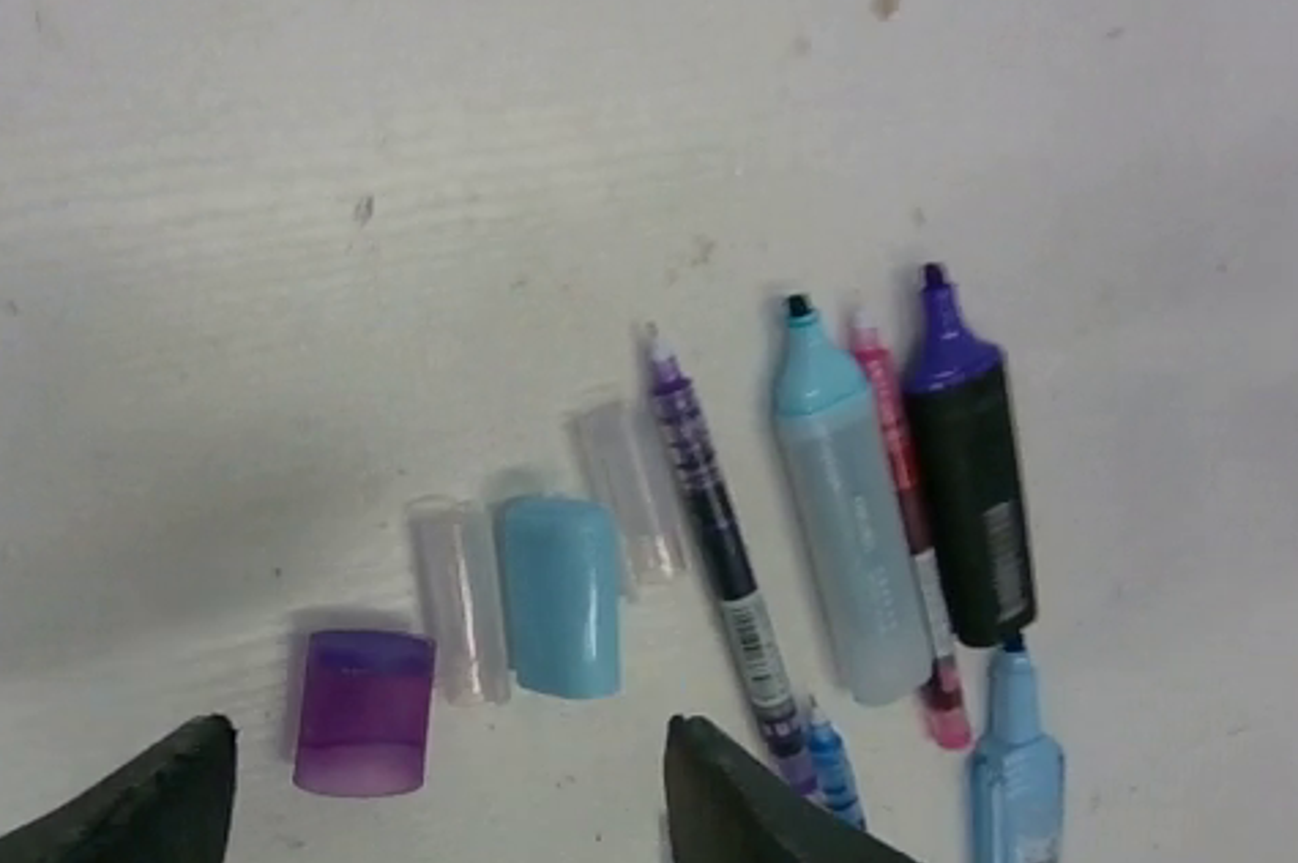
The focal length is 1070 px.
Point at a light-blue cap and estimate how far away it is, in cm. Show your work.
Location: (556, 544)
Endpoints: (558, 498), (558, 695)
Size in pixels = 695 - 498 = 197 px
Real size ≈ 4.0 cm
Distance from the camera = focal length × real size / size in pixels = 1070 × 4.0 / 197 = 21.7 cm
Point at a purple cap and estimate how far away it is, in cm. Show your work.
Location: (370, 681)
Endpoints: (356, 795), (373, 632)
Size in pixels = √((373 - 356)² + (795 - 632)²) = 164 px
Real size ≈ 3.2 cm
Distance from the camera = focal length × real size / size in pixels = 1070 × 3.2 / 164 = 20.9 cm
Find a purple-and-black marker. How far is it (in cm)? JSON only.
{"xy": [679, 416], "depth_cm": 22.7}
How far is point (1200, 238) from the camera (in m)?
0.283
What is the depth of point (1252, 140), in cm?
28.4
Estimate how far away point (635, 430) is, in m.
0.230
